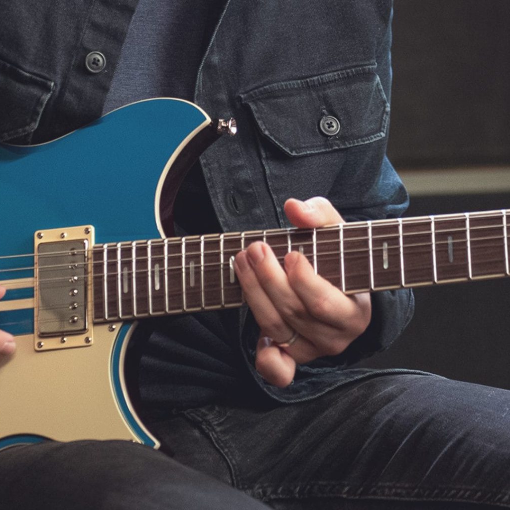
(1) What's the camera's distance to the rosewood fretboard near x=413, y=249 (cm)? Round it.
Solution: 83 centimeters
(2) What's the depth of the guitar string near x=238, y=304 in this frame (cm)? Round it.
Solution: 85 centimeters
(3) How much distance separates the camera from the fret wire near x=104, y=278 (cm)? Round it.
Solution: 86 centimeters
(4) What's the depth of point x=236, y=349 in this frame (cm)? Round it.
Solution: 93 centimeters
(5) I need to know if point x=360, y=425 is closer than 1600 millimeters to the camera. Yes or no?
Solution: yes
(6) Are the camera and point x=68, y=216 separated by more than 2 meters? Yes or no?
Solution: no
